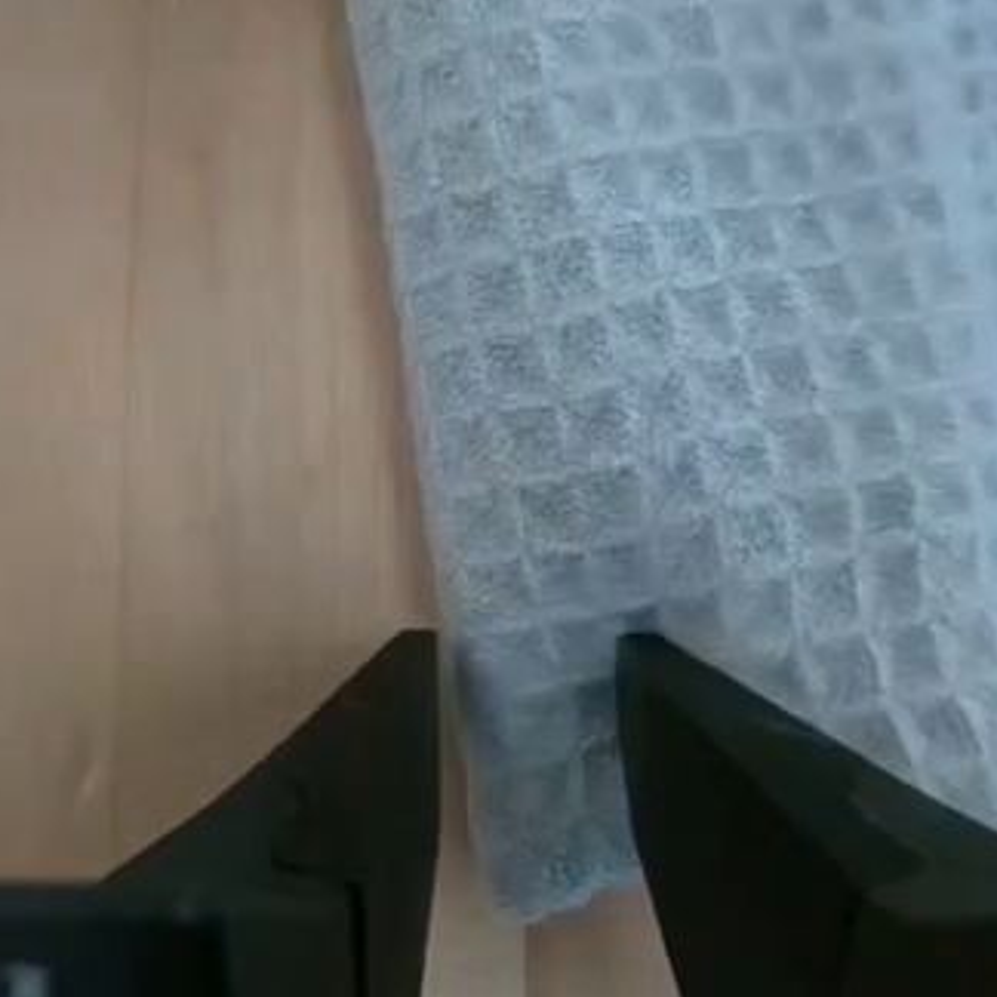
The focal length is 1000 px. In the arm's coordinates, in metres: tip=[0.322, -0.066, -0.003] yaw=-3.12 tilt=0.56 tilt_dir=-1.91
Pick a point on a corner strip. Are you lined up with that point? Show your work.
Corner strip: pixel (533, 755)
Spot straight below the gripper: (503, 698)
Offset right in the picture ≈ 0.004 m
Offset up in the picture ≈ -0.007 m
Picture right, in the arm's axes = (cos(yaw), sin(yaw)) = (cos(-3.12), sin(-3.12)) = (-1.000, -0.022)
Picture up, in the arm's axes = (-sin(yaw), cos(yaw)) = (0.022, -1.000)
Move = offset right × picture right + offset up × picture up = 0.004 × (-1.000, -0.022) + (-0.007) × (0.022, -1.000) = (-0.004, 0.007) m
New position = tip + move = (0.322, -0.066) + (-0.004, 0.007) = (0.318, -0.059) m
Distance to move = √((-0.004)² + 0.007²) = 0.008 m
Lined up (within 0.02 m)? 0.008 < 0.02, so yes
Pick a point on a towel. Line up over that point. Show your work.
Towel: pixel (823, 340)
Spot straight below the gripper: (503, 698)
Offset right in the picture ≈ 0.038 m
Offset up in the picture ≈ 0.042 m
Picture right, in the arm's axes = (cos(yaw), sin(yaw)) = (cos(-3.12), sin(-3.12)) = (-1.000, -0.022)
Picture up, in the arm's axes = (-sin(yaw), cos(yaw)) = (0.022, -1.000)
Move = offset right × picture right + offset up × picture up = 0.038 × (-1.000, -0.022) + 0.042 × (0.022, -1.000) = (-0.037, -0.043) m
New position = tip + move = (0.322, -0.066) + (-0.037, -0.043) = (0.285, -0.109) m
Distance to move = √((-0.037)² + (-0.043)²) = 0.057 m
Lined up before moving (within 0.02 m)? 0.057 ≥ 0.02, so no
